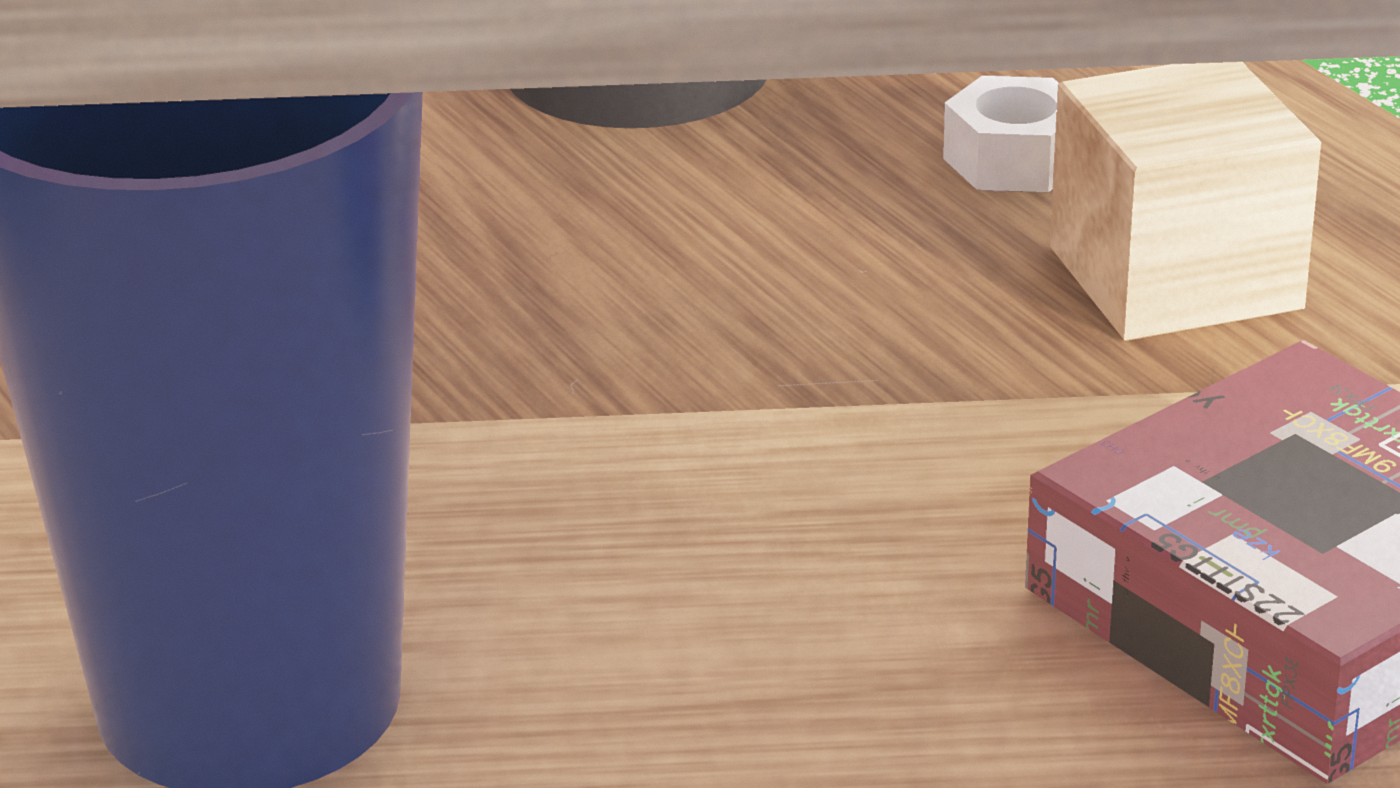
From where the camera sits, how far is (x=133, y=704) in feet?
1.623

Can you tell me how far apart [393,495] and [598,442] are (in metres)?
0.097

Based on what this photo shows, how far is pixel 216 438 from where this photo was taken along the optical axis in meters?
0.459

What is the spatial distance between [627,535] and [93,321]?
0.440ft

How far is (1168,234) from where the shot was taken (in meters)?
0.626

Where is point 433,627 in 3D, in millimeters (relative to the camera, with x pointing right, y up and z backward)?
(-43, -38, -536)

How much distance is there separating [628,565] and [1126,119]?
14.8 centimetres

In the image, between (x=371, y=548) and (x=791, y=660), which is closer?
(x=371, y=548)

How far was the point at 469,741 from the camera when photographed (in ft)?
1.678

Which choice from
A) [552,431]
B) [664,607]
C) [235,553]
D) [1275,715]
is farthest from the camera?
[552,431]

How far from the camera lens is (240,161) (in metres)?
0.501

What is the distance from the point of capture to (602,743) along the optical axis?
1.675ft

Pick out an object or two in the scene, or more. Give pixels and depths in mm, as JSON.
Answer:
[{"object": "box", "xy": [1245, 552], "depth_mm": 510}, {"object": "cup", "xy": [220, 415], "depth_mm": 457}]

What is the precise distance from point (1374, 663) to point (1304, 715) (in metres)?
0.013

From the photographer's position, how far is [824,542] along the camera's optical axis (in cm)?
55.5

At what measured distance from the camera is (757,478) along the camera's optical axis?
571mm

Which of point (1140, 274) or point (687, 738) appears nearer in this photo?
point (687, 738)

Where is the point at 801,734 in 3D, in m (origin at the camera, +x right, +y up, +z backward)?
(0.016, -0.053, -0.512)
